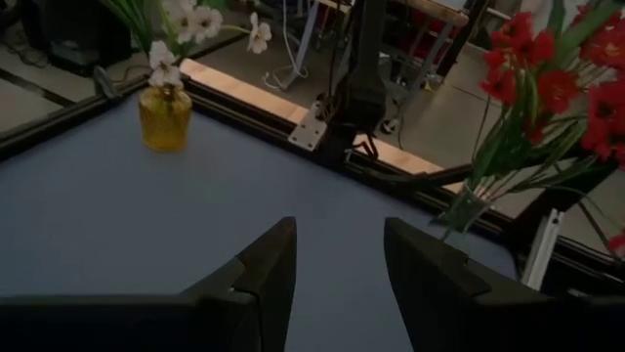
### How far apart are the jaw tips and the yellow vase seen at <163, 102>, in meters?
approx 0.42 meters

